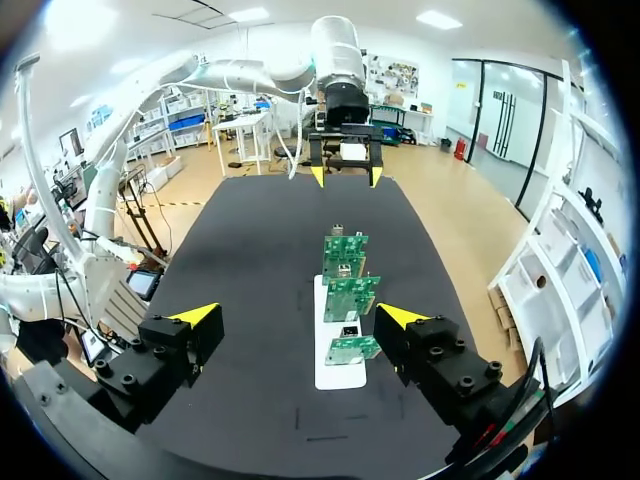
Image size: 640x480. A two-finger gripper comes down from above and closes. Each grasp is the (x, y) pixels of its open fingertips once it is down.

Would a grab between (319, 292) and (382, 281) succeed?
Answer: Yes

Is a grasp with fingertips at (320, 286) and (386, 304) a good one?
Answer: No

